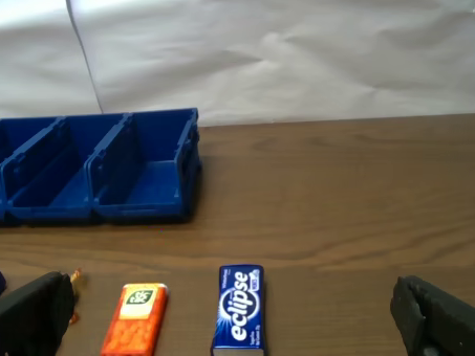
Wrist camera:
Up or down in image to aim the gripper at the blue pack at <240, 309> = down
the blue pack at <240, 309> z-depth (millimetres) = 253
